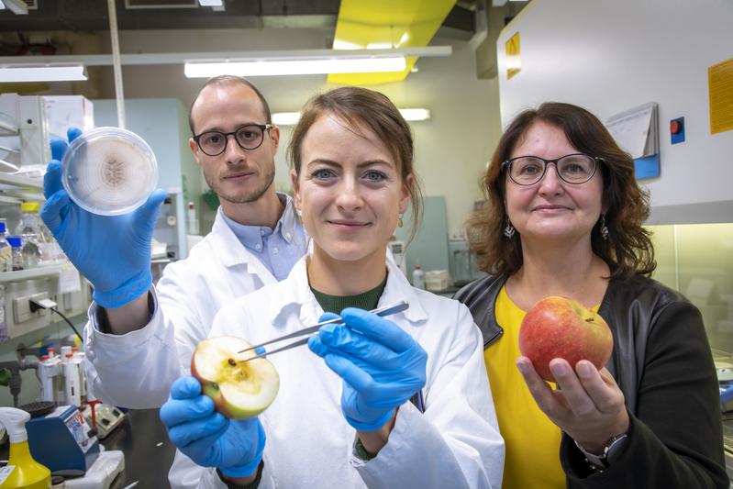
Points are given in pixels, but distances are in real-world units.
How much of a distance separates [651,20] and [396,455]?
6.15 ft

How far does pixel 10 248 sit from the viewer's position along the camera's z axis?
6.59ft

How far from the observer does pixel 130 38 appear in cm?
604

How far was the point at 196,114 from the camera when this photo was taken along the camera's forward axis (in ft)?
5.33

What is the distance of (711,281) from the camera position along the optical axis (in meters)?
2.14

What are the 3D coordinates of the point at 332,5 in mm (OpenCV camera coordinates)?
(-378, -2664, 5273)

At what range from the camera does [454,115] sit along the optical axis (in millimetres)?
6352

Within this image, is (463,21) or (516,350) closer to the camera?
(516,350)

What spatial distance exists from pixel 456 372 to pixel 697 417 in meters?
0.54

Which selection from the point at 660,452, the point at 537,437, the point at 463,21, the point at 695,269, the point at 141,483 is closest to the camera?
the point at 660,452

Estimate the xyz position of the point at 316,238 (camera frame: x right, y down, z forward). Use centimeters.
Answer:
(-11, -1, 109)

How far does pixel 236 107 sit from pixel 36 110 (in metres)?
1.55

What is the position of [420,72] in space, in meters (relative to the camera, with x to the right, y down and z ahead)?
(0.72, -2.27, 6.28)

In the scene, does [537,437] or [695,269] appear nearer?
[537,437]

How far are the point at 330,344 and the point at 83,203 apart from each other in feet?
1.96

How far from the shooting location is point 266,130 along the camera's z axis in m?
1.66

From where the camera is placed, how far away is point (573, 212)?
127cm

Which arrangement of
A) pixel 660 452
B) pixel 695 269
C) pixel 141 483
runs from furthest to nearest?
pixel 695 269 → pixel 141 483 → pixel 660 452

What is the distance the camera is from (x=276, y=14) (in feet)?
17.2

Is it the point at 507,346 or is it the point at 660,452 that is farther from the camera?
the point at 507,346

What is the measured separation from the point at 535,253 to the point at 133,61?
4.01 m

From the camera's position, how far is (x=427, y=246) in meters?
6.19

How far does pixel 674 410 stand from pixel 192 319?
4.08 feet
